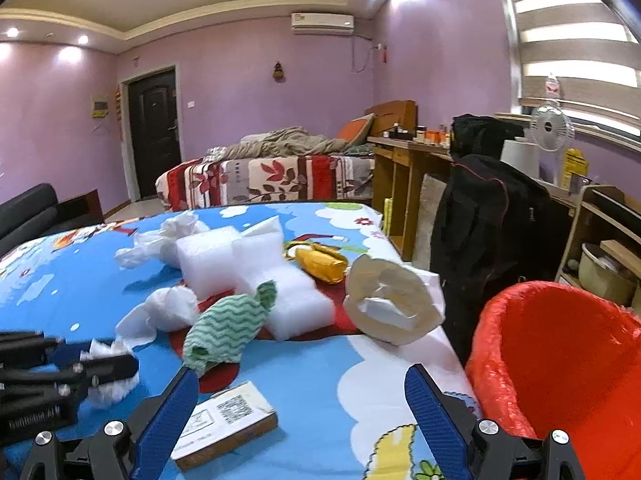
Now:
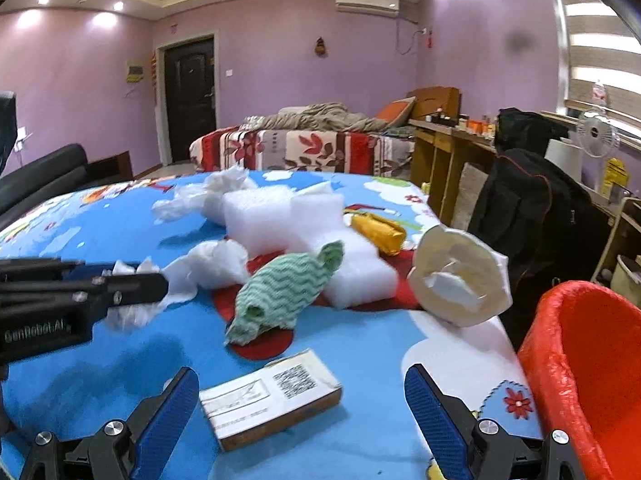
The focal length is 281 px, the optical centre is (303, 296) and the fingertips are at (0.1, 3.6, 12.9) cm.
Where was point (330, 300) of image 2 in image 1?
[272, 333]
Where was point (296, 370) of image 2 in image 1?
[236, 400]
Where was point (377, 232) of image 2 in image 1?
[317, 263]
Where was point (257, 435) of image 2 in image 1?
[206, 456]
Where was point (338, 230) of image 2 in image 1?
[277, 267]
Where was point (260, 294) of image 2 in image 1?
[203, 335]
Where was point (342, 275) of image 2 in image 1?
[278, 310]
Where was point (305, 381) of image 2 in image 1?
[243, 408]
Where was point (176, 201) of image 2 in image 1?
[135, 249]
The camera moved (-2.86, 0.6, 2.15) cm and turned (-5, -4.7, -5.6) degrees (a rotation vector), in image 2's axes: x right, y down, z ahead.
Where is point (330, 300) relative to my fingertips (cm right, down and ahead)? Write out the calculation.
Same point in image 1: (272, 333)
Lens distortion: small
Without the rotation = (272, 333) rotated by (5, 4.7, 5.6) degrees = (293, 306)
Shift in x = 293 - 330 = -37 px
Pixels from centre = 293 - 303 = -10 px
Depth = (focal length * move right - pixels from centre * move ahead) / shift = (281 * (-2.86) - (-10) * 2.15) / (-37) = (-803.66 - (-21.5)) / (-37) = -782.16 / (-37) = 21.1 cm
Right of the camera = (x - centre x) * depth / focal length = (330 - 303) * 21.1 / 281 = 2.0 cm
Down from the camera = (y - centre y) * depth / focal length = (300 - 296) * 21.1 / 281 = 0.3 cm
Offset = (right, down, depth) - fingertips = (2.0, 0.3, 21.1) - (0.1, 3.6, 12.9) = (1.9, -3.3, 8.2) cm
Is that point where the fingertips would close? no
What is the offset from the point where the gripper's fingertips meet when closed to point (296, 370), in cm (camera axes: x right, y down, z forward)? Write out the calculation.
Same point in image 1: (236, 400)
Lens distortion: too large to triangulate
Depth by eye ≈ 14.3 cm
Right of the camera = (x - centre x) * depth / focal length = (296 - 303) * 14.3 / 281 = -0.4 cm
Down from the camera = (y - centre y) * depth / focal length = (370 - 296) * 14.3 / 281 = 3.8 cm
Offset = (right, down, depth) - fingertips = (-0.4, 3.8, 14.3) - (0.1, 3.6, 12.9) = (-0.5, 0.2, 1.4) cm
Is that point where the fingertips would close? maybe
